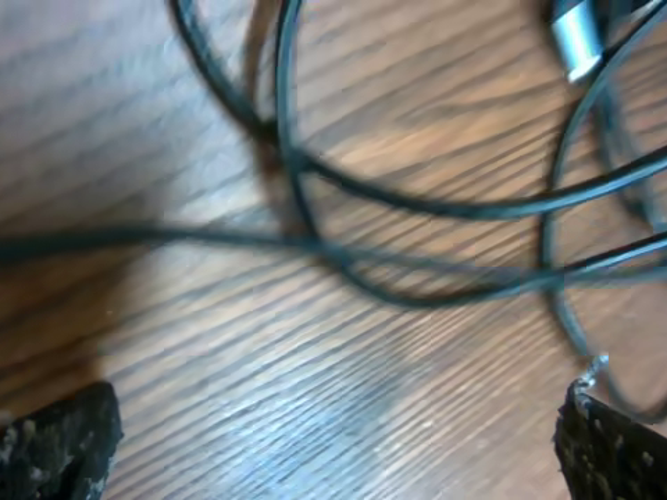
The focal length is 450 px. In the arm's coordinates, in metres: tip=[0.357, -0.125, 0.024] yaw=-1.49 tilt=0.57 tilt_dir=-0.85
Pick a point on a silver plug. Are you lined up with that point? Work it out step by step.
Silver plug: at (575, 34)
Going straight down, the gripper lands at: (284, 359)
Gap right in the image: about 0.103 m
Gap up in the image: about 0.101 m
Image right, in the arm's axes = (cos(yaw), sin(yaw)) = (cos(-1.49), sin(-1.49)) = (0.081, -0.997)
Image up, in the arm's axes = (-sin(yaw), cos(yaw)) = (0.997, 0.081)
Move = gap right * image right + gap up * image up = 0.103 * (0.081, -0.997) + 0.101 * (0.997, 0.081) = (0.109, -0.095) m
Target = tip + move = (0.357, -0.125) + (0.109, -0.095) = (0.466, -0.220) m
Distance to move = sqrt(0.109^2 + (-0.095)^2) = 0.145 m
Lined up (within 0.02 m)? 0.145 >= 0.02, so no
